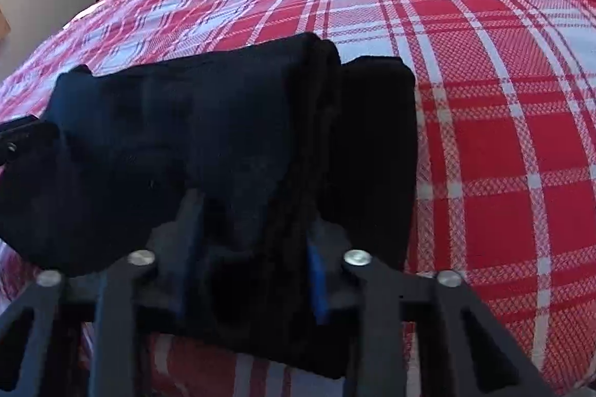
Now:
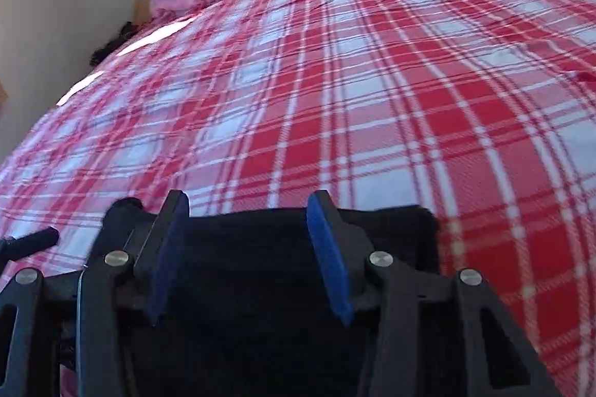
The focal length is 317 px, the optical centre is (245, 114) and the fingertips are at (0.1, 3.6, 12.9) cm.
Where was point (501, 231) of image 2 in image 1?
[494, 105]
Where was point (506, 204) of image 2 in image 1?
[499, 80]
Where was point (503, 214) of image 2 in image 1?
[496, 89]
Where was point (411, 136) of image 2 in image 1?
[394, 15]
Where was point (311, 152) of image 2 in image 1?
[287, 28]
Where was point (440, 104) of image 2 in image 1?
out of view
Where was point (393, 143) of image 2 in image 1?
[374, 19]
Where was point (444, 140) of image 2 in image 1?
[430, 19]
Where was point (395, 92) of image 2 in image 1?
out of view
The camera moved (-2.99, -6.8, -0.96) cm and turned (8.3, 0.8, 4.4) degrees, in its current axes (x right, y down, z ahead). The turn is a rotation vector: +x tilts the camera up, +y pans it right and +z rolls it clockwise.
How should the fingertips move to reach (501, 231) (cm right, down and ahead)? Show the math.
Match in image 1: (494, 105)
Lens distortion: too large to triangulate
Estimated depth ~ 13.6 cm
Right of the camera ~ 15.6 cm
Down from the camera ~ 7.1 cm
Offset = (right, down, depth) - fingertips = (15.6, 7.1, 13.6) - (0.1, 3.6, 12.9) = (15.5, 3.5, 0.7) cm
Is that point where the fingertips would close? no
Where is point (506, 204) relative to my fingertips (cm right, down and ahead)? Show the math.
Match in image 1: (499, 80)
Lens distortion: too large to triangulate
Estimated depth ~ 14.4 cm
Right of the camera ~ 16.6 cm
Down from the camera ~ 5.7 cm
Offset = (right, down, depth) - fingertips = (16.6, 5.7, 14.4) - (0.1, 3.6, 12.9) = (16.5, 2.1, 1.5) cm
Is that point where the fingertips would close? no
